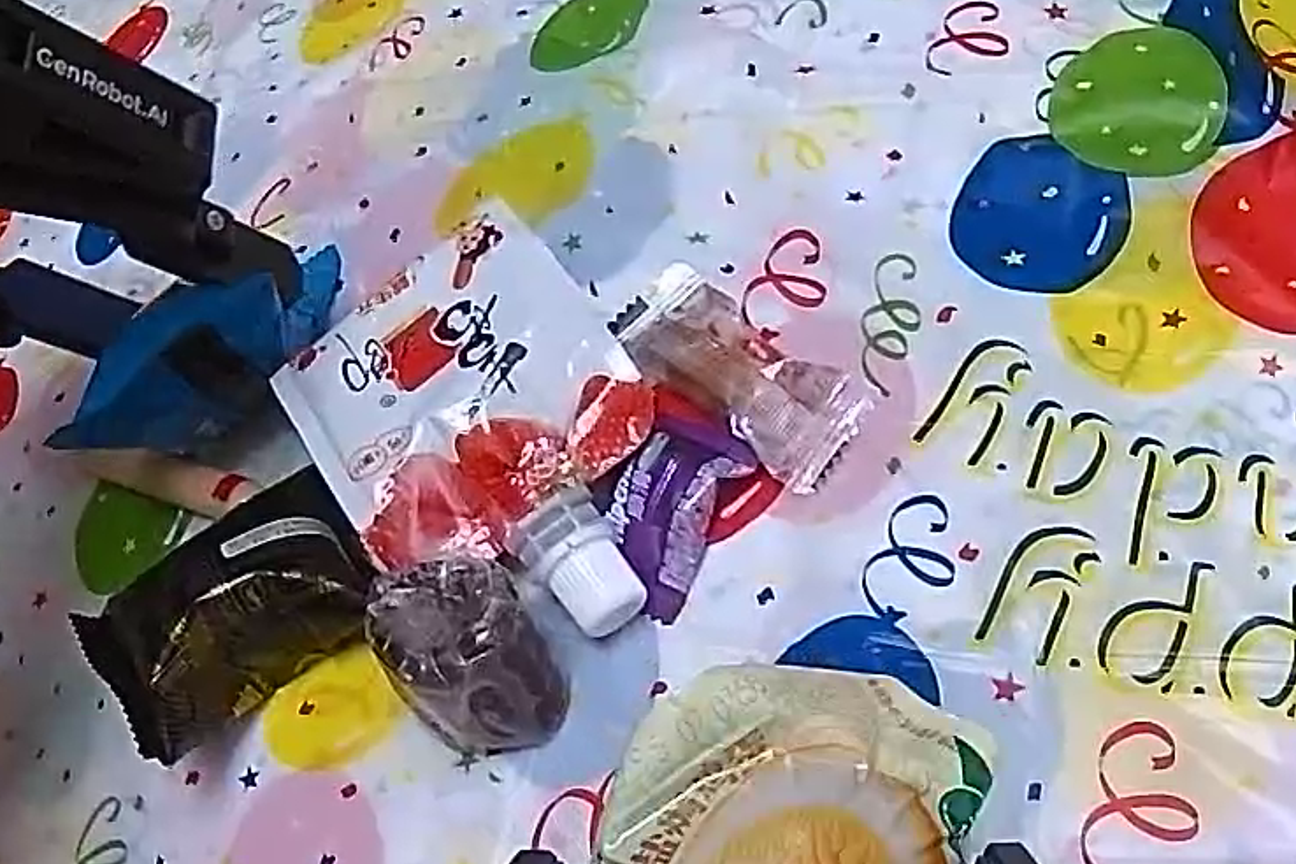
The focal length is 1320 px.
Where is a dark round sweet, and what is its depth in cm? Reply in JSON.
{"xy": [466, 650], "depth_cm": 24.2}
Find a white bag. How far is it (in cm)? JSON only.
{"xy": [448, 376], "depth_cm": 27.5}
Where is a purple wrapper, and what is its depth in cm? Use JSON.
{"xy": [668, 499], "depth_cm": 26.9}
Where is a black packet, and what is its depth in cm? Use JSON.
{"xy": [220, 624], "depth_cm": 26.7}
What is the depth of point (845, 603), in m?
0.254
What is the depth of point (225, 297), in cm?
27.8
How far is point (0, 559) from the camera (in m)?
0.341
